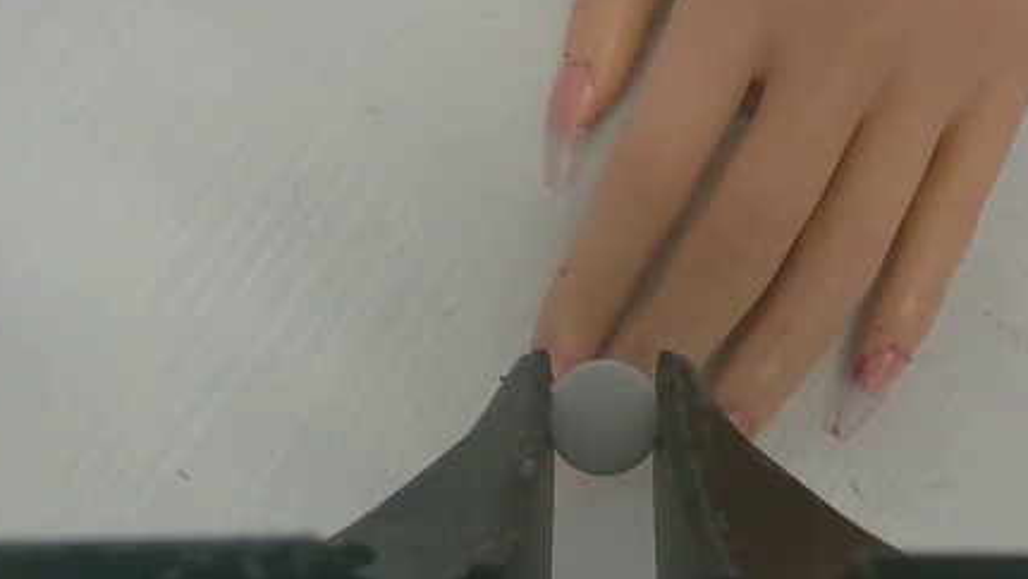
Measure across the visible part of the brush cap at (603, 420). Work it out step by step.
Physical size ≈ 1.6 cm
Edge pixels: (603, 360), (603, 474)
Apparent size = 474 - 360 = 114 px
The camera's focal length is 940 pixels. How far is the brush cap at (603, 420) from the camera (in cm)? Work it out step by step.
Distance from the camera = focal length · physical size / apparent size = 940 · 1.6 / 114 = 13.2 cm
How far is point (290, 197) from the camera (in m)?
0.188
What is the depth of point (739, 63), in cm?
16.2
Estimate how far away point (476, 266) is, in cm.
18.5
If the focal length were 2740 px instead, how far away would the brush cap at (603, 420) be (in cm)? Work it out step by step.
Distance from the camera = focal length · physical size / apparent size = 2740 · 1.6 / 114 = 38.5 cm
